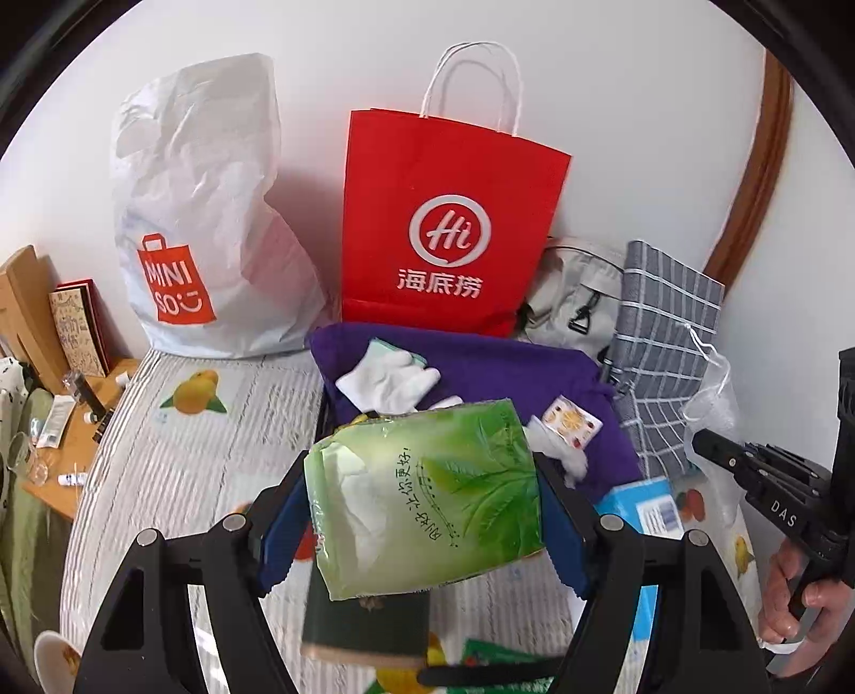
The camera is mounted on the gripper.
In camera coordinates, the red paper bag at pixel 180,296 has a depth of 24 cm.
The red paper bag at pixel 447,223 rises 26 cm from the table.
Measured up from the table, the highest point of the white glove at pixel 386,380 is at 4 cm.
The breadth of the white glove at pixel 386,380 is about 7 cm.
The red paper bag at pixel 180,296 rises 16 cm from the table.
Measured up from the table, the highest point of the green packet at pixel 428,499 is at 20 cm.
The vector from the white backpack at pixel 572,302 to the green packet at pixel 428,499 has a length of 40 cm.
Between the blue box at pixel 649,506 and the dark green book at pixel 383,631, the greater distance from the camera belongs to the blue box.
